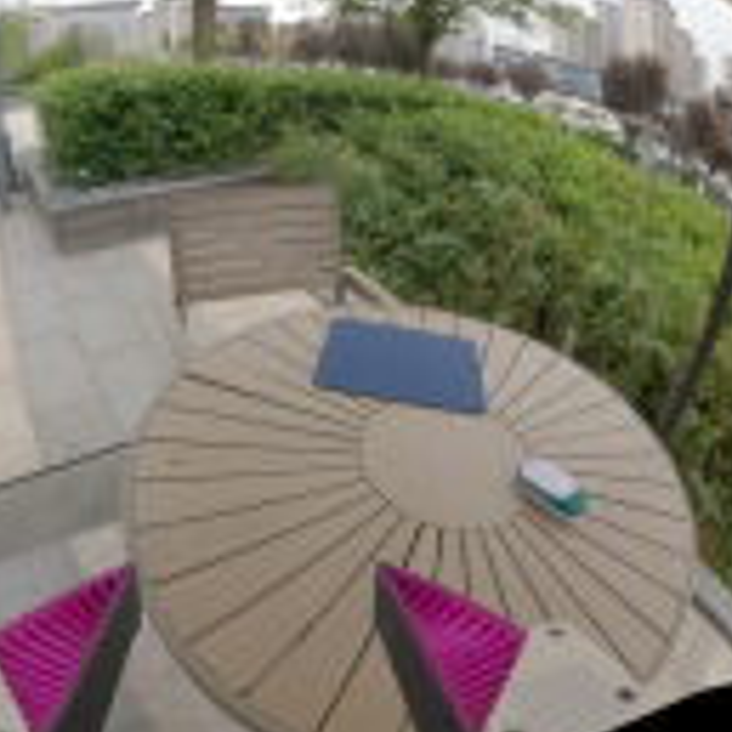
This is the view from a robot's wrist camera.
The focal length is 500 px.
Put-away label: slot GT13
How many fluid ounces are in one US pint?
16 US fluid ounces

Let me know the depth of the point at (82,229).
2803 mm

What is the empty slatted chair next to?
The chair is next to the round table, close to the green bushes.

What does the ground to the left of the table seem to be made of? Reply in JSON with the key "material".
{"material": "stone or concrete paving slabs"}

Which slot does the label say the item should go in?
The label says it should go in slot GT13.

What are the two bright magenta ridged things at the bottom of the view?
The gripper's fingers

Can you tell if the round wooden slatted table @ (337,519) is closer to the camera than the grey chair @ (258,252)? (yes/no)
yes

